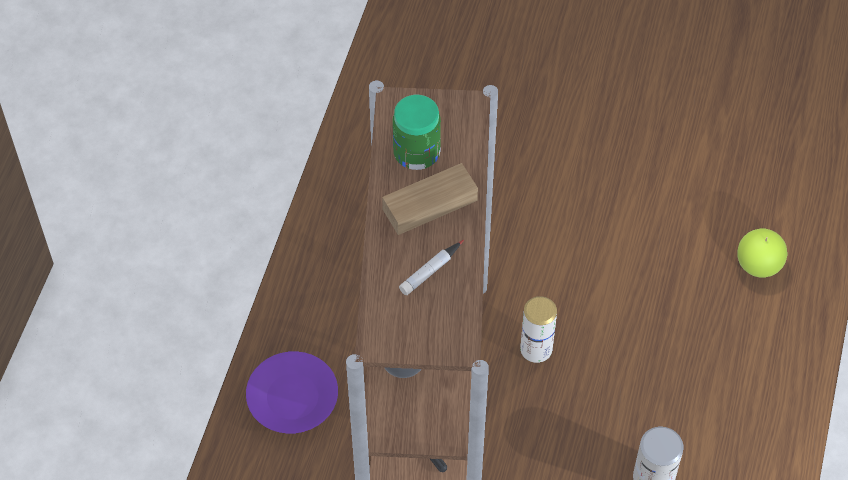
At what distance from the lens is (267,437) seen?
290.5 cm

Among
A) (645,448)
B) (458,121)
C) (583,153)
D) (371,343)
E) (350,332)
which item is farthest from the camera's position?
(583,153)

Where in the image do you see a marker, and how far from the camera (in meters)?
(428, 269), 2.408 meters

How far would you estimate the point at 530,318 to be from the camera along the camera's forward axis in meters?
2.87

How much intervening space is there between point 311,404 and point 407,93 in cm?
61.2

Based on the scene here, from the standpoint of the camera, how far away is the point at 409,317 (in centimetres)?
238.7

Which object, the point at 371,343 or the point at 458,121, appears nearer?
the point at 371,343

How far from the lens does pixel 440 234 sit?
2.46 metres

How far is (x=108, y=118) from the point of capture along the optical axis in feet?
14.11

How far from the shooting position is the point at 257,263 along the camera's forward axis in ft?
13.40

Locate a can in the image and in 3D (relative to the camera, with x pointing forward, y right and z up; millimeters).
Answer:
(538, 329), at (2879, 183, -143)

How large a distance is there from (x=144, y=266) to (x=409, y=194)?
1.74 m

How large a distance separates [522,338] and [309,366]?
35.2 centimetres

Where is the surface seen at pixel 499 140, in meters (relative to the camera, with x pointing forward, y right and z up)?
(3.217, 0.135, 0.177)

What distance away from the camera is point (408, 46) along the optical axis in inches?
131.14

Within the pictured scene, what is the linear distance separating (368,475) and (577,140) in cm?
85.9

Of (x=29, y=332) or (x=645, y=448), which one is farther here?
(x=29, y=332)

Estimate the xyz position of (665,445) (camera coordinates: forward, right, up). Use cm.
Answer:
(276.3, 37.0, -31.5)

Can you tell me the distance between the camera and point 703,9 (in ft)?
11.08
